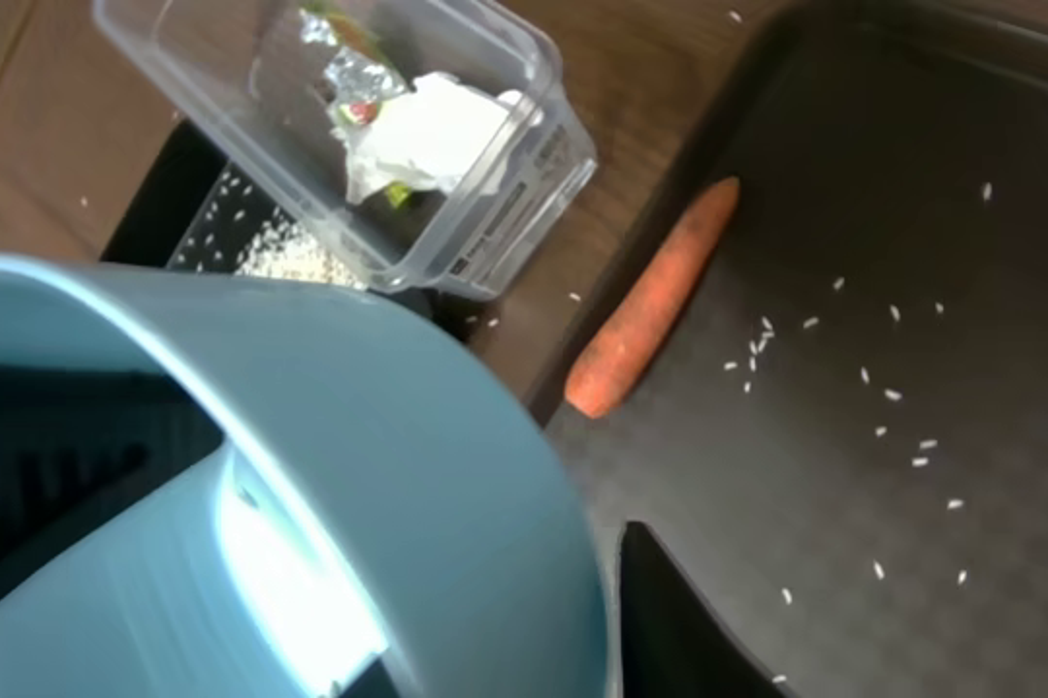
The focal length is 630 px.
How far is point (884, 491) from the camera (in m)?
0.28
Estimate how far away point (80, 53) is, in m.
0.55
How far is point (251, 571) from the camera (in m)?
0.14
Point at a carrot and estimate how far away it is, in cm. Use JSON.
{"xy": [608, 369], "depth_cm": 30.3}
